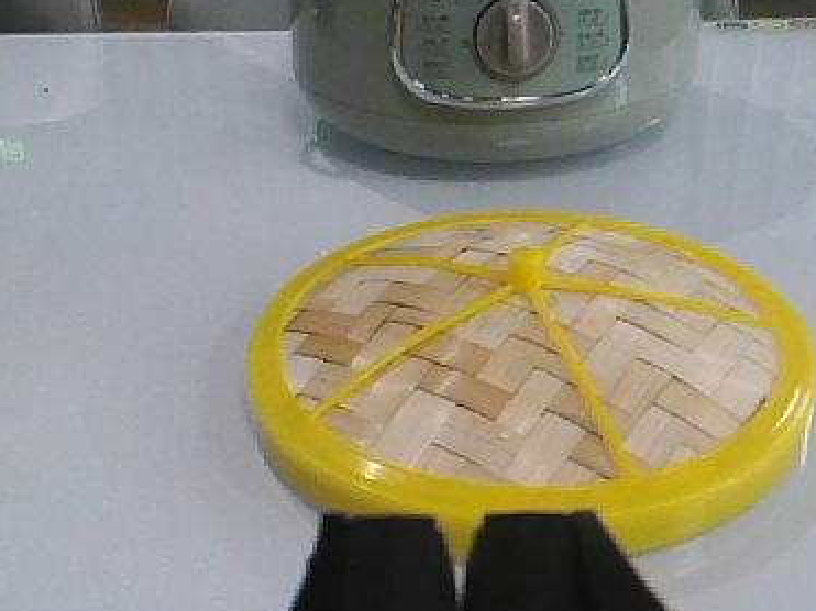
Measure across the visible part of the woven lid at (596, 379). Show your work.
True size ≈ 21.0 cm
Edges: (251, 384), (814, 377)
Size in the image = √((814 - 251)² + (384 - 377)²) = 563 px
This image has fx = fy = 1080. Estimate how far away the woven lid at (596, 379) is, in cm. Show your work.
Distance = focal length · true size / size in the image = 1080 · 21.0 / 563 = 40.3 cm
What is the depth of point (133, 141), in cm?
67.2
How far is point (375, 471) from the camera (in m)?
0.361
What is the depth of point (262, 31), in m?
0.946
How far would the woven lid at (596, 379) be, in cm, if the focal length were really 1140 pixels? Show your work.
Distance = focal length · true size / size in the image = 1140 · 21.0 / 563 = 42.5 cm
